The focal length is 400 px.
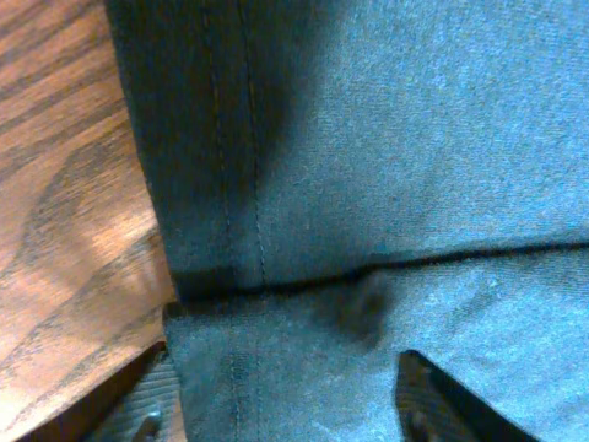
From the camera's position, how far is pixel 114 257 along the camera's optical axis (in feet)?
0.284

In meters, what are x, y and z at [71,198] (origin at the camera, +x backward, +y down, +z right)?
(-0.078, -0.004, -0.044)

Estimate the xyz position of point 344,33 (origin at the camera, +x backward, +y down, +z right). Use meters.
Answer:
(-0.066, -0.031, 0.008)

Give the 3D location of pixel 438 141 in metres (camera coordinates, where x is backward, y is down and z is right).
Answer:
(-0.081, -0.016, 0.029)

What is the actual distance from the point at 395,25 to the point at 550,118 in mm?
40

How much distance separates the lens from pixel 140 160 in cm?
7.4

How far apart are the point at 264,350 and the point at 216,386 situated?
0.056 ft

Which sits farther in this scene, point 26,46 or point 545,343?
point 545,343

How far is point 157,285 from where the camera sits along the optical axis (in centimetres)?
9.3

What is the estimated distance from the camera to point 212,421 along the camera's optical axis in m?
0.112

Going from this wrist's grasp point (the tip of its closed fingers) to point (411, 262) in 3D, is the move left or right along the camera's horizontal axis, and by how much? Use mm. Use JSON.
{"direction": "right", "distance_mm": 30}

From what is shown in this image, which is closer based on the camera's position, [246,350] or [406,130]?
[406,130]

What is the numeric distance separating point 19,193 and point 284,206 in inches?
2.02

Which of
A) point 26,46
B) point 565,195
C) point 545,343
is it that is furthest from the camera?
point 545,343

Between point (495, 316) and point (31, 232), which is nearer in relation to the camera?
point (31, 232)

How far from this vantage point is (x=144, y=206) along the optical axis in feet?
0.267

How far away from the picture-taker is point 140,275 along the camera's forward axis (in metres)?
0.090

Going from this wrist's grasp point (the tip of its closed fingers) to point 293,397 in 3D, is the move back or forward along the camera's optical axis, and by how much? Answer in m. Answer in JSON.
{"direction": "forward", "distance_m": 0.018}

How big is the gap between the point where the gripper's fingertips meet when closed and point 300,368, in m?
0.013

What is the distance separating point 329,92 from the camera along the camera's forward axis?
0.071 meters

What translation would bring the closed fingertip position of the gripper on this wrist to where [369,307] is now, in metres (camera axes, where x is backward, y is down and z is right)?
(-0.003, -0.013, 0.021)

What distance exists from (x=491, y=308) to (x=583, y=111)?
5.2 cm

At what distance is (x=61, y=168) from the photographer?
74mm

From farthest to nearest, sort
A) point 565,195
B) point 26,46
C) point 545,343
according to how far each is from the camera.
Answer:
point 545,343 > point 565,195 > point 26,46

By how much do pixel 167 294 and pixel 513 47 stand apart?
3.48 inches

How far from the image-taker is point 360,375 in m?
0.112

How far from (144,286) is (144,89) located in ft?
0.153
